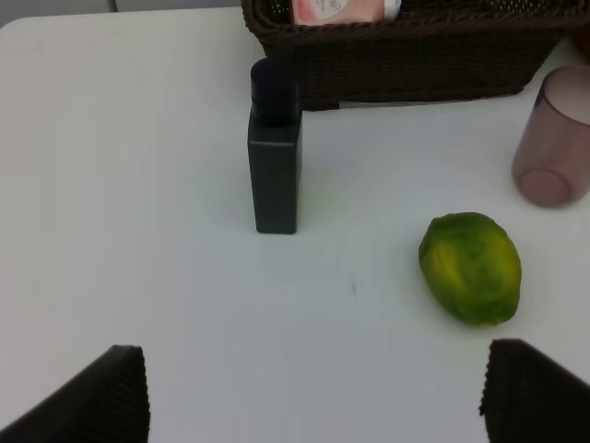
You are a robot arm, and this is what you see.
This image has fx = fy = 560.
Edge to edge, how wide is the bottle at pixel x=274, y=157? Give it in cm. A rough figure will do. Something like 3 centimetres.
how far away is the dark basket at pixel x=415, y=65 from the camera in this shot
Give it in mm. Looks like 502 millimetres.
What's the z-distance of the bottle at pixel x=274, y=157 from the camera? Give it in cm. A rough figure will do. About 37 centimetres from the camera.
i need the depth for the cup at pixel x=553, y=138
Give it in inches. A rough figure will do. Depth: 16 inches.
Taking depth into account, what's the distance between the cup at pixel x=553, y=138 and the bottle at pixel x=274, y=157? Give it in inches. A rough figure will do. Looks like 8 inches.
